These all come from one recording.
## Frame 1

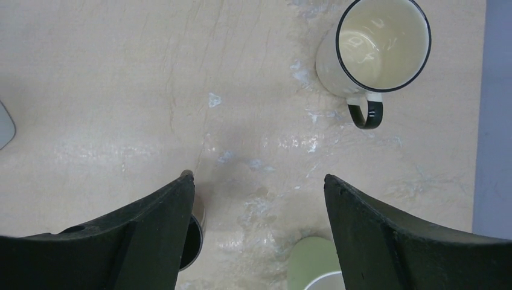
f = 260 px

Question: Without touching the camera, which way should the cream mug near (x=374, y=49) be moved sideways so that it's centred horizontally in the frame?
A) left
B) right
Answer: A

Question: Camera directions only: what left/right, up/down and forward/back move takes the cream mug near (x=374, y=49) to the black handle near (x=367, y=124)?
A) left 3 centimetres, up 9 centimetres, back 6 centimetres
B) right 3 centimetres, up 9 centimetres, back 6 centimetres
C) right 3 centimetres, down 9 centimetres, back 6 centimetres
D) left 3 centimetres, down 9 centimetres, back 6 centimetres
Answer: D

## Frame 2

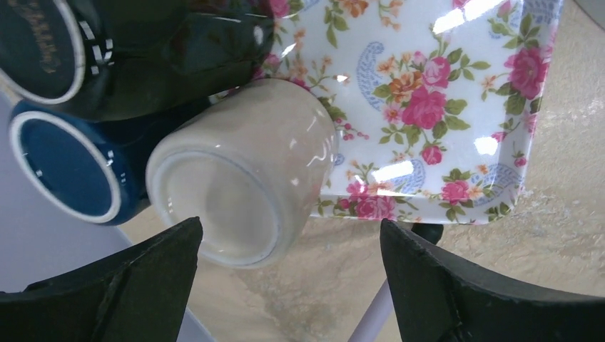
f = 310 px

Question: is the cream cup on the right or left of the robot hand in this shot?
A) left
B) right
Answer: A

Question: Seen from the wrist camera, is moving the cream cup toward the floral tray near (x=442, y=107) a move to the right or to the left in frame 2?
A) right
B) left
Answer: A

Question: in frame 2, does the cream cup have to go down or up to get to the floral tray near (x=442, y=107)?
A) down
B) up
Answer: B

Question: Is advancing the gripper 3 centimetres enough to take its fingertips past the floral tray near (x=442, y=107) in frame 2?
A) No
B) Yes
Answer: A

